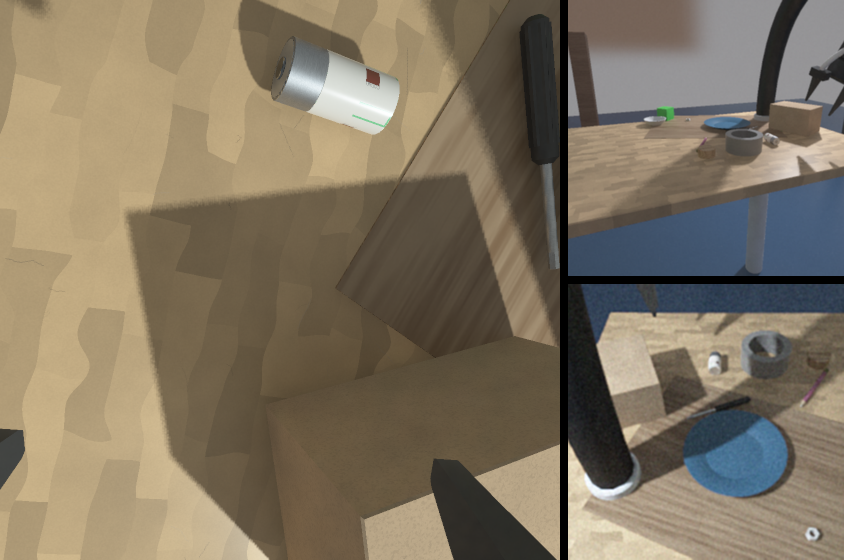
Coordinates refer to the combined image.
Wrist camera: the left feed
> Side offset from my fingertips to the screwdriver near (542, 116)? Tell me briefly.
Estimate: 144 millimeters to the right.
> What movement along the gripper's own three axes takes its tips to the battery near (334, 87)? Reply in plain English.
Should be 30 millimeters to the right, 88 millimeters up and 119 millimeters forward.
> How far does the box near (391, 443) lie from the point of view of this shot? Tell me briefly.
Roughly 168 millimeters.
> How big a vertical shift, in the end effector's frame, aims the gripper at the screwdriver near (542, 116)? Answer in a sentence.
The screwdriver near (542, 116) is 81 millimeters up.
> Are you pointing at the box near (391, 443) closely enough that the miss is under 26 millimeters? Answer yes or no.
no
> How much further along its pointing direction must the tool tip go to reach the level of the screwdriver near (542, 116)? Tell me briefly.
Approx. 175 millimeters.
